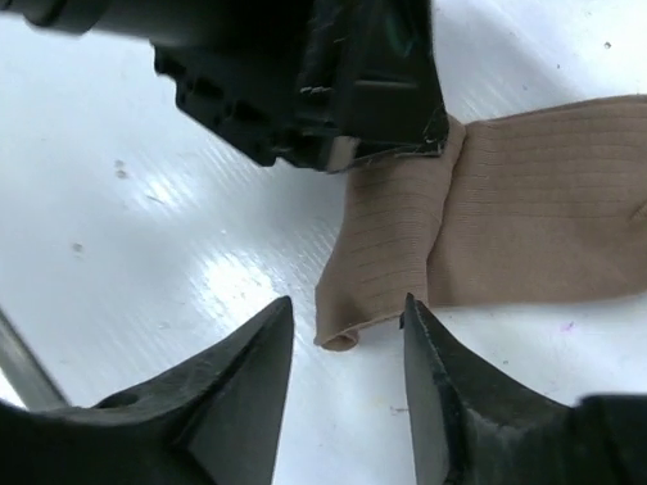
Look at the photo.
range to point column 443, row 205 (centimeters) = 20.2
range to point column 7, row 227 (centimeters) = 24.9
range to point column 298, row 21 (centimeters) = 10.3
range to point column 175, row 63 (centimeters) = 15.0
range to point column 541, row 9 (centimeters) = 21.5
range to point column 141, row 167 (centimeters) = 24.0
